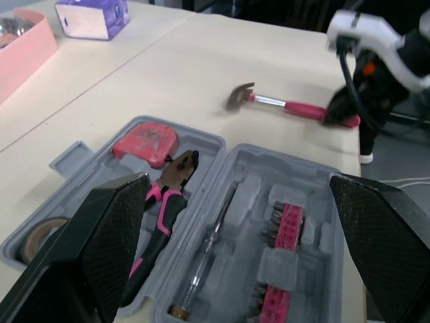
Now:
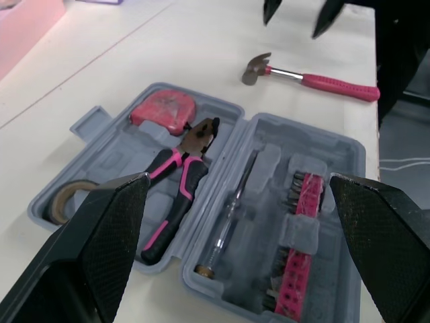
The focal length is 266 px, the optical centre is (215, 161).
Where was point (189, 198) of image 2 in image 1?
[166, 234]
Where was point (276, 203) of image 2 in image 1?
[256, 236]
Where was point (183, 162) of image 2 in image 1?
[162, 196]
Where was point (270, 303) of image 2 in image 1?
out of view
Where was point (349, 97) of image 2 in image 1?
[331, 125]
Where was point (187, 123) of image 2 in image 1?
[169, 156]
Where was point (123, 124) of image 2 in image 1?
[105, 158]
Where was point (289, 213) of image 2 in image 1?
[268, 247]
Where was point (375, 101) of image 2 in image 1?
[356, 127]
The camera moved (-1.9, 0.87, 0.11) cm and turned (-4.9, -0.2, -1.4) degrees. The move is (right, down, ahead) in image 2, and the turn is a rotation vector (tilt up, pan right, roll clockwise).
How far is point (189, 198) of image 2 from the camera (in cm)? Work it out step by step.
Same point in image 1: (166, 234)
Lens distortion: small
Without the rotation = (166, 234) rotated by (4.9, 0.2, 1.4) degrees = (166, 209)
Disparity in x = 166 - 189 = -23 px
Pixels from centre = 166 - 215 = -49 px
Depth = (focal length * move right - pixels from centre * move ahead) / disparity = (266 * (-1.9) - (-49) * 0.11) / (-23) = (-505.4 - (-5.39)) / (-23) = -500.01 / (-23) = 21.7 cm
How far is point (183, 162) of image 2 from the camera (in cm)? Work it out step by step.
Same point in image 1: (162, 196)
Lens distortion: small
Without the rotation = (162, 196) rotated by (4.9, 0.2, 1.4) degrees = (163, 172)
Disparity in x = 163 - 183 = -20 px
Pixels from centre = 163 - 215 = -52 px
Depth = (focal length * move right - pixels from centre * move ahead) / disparity = (266 * (-1.9) - (-52) * 0.11) / (-20) = (-505.4 - (-5.72)) / (-20) = -499.68 / (-20) = 25.0 cm
